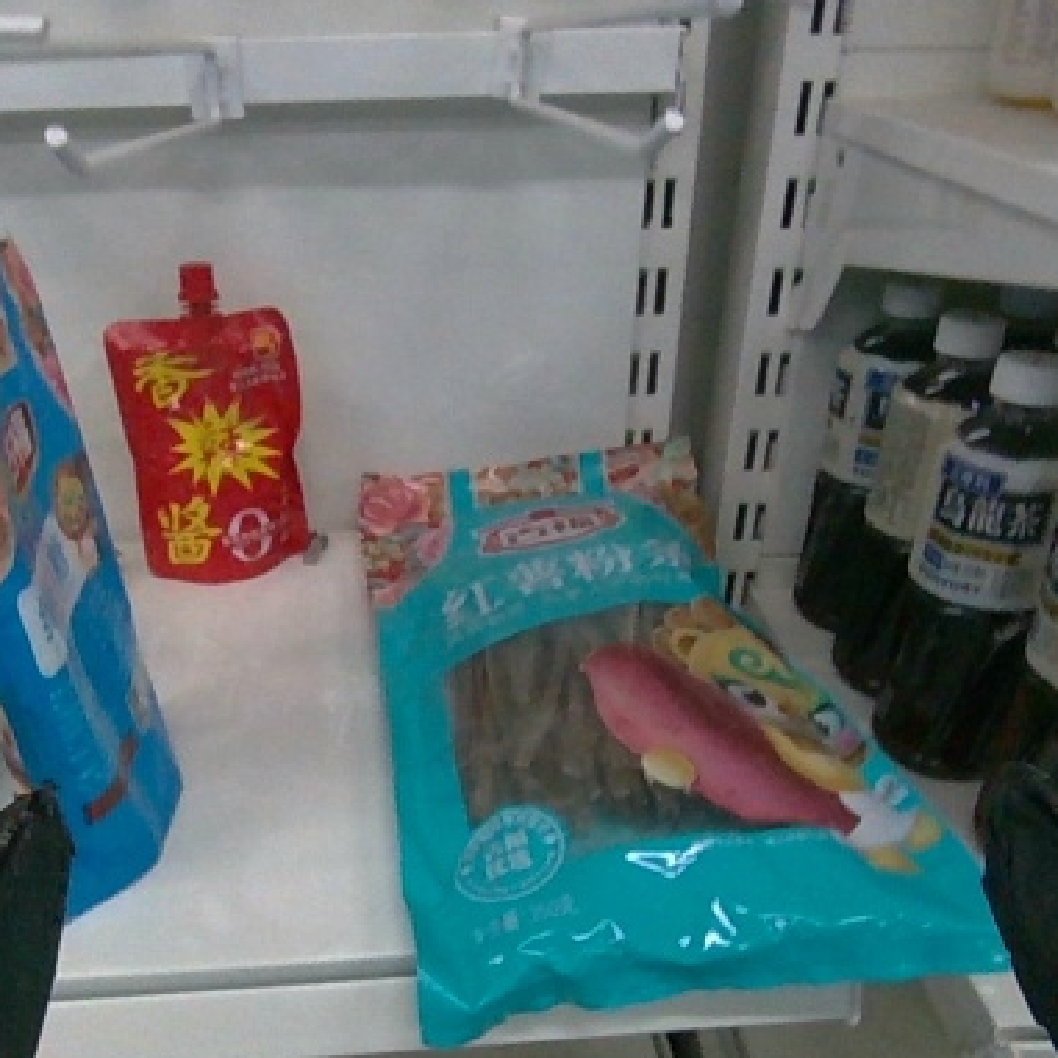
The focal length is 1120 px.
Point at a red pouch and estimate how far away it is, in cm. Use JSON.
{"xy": [206, 423], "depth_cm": 60.2}
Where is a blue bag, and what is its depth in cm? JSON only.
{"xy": [31, 576], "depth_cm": 36.0}
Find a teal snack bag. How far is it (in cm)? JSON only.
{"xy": [642, 728], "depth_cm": 43.3}
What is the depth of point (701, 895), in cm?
37.1
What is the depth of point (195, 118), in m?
0.544
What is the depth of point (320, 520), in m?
0.684
